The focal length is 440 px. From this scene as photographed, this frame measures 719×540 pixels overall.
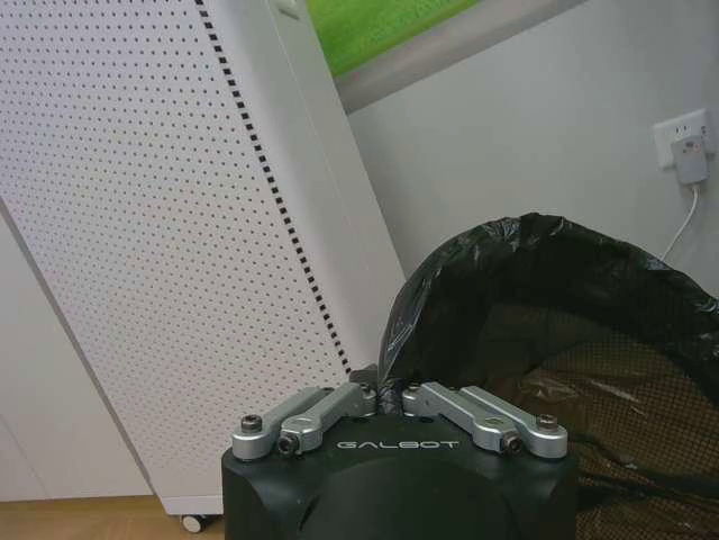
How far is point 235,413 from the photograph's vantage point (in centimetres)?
72.1

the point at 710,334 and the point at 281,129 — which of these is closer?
the point at 710,334

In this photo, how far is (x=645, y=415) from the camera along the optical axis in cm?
25.9

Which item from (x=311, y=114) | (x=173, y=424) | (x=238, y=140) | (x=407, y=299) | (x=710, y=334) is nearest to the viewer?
(x=407, y=299)

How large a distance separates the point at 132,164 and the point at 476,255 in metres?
0.580

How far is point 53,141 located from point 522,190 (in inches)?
34.05

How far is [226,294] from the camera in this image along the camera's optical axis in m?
0.642

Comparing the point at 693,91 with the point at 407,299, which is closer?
the point at 407,299

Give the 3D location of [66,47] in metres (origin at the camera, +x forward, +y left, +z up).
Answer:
(0.607, 0.405, 0.315)

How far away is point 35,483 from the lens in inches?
43.69

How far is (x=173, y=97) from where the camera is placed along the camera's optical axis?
22.46 inches

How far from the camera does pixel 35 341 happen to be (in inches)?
35.69

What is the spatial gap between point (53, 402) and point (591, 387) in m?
1.080

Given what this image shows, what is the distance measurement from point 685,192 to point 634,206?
0.287 feet

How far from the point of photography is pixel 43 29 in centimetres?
61.2

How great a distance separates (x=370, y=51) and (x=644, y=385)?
0.908 meters

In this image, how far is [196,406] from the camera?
0.748 m

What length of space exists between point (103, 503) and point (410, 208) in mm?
1026

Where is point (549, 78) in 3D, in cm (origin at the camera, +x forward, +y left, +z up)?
(86.1, -37.4, 38.7)

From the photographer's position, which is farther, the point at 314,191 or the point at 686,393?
the point at 314,191

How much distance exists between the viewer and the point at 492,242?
0.230 meters

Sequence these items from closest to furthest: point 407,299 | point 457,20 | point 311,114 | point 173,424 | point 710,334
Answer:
point 407,299, point 710,334, point 311,114, point 173,424, point 457,20

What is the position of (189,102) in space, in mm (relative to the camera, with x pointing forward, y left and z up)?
(565, 219, 221)
